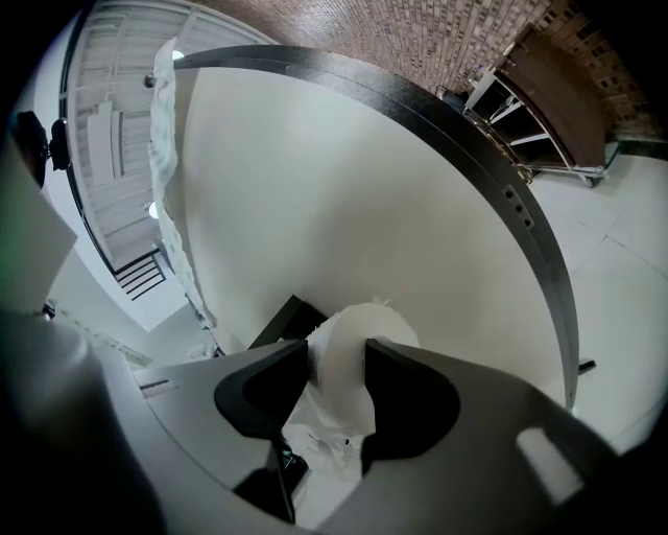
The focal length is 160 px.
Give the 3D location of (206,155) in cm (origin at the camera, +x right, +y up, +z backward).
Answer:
(-19.8, 16.7, -17.4)

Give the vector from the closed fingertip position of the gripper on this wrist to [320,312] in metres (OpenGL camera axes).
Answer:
(-0.012, -0.018, -0.110)

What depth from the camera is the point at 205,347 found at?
7.567ft

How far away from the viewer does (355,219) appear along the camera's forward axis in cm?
13.3

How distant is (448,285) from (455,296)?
14 mm

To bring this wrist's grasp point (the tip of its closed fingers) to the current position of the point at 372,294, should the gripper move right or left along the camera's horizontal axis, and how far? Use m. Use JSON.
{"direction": "right", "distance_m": 0.047}

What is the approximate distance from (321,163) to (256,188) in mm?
91

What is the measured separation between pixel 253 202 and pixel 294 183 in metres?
0.072

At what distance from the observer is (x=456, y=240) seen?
104 millimetres

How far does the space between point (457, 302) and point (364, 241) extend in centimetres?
10.6

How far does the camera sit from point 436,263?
4.68 inches

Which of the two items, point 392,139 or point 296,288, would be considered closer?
point 392,139

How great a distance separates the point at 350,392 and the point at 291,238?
154mm

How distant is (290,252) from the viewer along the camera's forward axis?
0.610 ft

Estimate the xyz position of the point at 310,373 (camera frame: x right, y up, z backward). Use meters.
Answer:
(-0.015, -0.069, -0.086)

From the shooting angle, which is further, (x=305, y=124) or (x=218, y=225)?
(x=218, y=225)

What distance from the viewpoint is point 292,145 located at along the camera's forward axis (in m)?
0.123

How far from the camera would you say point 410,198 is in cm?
10.6

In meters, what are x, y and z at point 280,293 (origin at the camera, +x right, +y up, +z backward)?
(-0.085, -0.048, -0.239)

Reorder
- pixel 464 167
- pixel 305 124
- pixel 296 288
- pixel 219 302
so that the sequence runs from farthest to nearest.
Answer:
1. pixel 219 302
2. pixel 296 288
3. pixel 305 124
4. pixel 464 167

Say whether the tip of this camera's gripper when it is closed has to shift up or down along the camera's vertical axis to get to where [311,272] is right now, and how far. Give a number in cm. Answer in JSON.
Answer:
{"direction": "up", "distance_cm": 4.2}

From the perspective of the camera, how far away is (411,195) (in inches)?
4.13

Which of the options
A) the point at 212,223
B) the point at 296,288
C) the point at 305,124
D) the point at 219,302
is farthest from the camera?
the point at 219,302

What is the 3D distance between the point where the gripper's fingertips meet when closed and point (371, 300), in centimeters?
7.8

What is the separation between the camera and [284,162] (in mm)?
134

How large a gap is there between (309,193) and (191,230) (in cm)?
38.0

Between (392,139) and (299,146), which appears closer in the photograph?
(392,139)
